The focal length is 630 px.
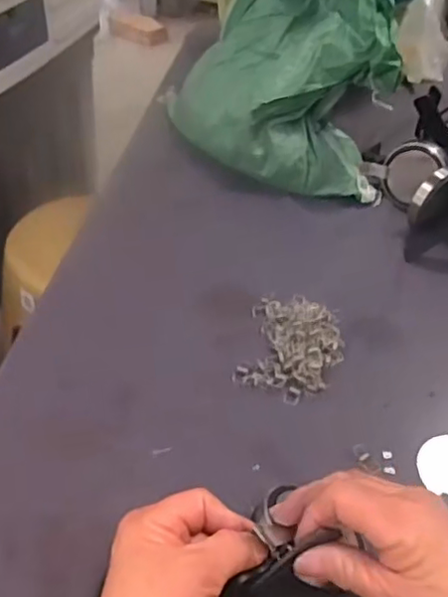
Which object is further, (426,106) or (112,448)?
(426,106)

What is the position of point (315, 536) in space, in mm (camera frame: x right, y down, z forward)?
(48, 125, 328)

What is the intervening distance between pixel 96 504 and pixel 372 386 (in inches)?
9.20

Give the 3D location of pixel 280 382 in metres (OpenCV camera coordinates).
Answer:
(0.045, 0.067, 0.496)

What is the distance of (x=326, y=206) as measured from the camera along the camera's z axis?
0.672 m

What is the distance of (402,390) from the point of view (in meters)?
0.511

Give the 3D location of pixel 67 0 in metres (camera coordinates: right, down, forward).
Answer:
(-0.249, -0.473, 1.012)

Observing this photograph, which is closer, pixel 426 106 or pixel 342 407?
pixel 342 407

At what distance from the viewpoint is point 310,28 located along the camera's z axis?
68.1cm

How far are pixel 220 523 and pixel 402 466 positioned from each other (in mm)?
163

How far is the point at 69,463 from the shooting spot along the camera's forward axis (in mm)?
437

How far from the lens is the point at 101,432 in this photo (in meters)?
0.456

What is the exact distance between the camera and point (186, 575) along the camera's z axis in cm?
30.6

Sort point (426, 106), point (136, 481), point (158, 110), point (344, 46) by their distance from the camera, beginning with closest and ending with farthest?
1. point (136, 481)
2. point (344, 46)
3. point (426, 106)
4. point (158, 110)

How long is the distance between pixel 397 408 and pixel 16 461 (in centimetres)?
28.8

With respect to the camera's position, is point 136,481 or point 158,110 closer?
point 136,481

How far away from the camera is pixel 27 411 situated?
0.459 m

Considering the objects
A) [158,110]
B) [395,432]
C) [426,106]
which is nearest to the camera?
[395,432]

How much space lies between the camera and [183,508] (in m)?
0.348

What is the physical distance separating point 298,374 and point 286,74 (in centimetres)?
32.8

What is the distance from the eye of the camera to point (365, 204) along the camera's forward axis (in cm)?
67.8

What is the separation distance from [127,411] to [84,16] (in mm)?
835

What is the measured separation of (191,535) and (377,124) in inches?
24.12
